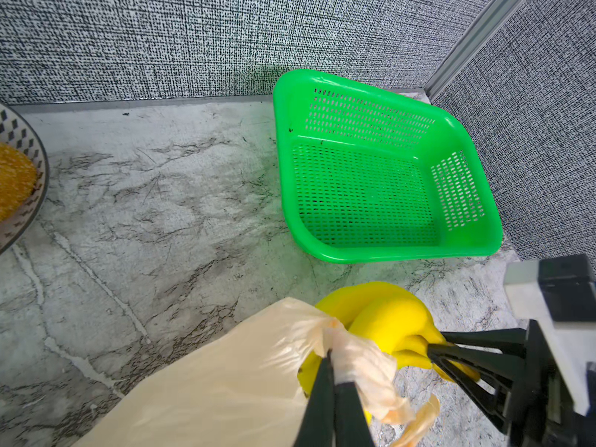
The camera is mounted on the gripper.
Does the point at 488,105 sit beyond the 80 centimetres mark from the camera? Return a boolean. false
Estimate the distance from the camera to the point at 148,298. Its depth is about 28.6 centimetres.
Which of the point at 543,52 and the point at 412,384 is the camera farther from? The point at 543,52.
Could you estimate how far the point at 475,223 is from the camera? It's about 39.8 centimetres away.
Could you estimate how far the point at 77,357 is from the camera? It's 25.5 centimetres away.
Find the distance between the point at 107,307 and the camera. Its depth is about 27.4 centimetres.
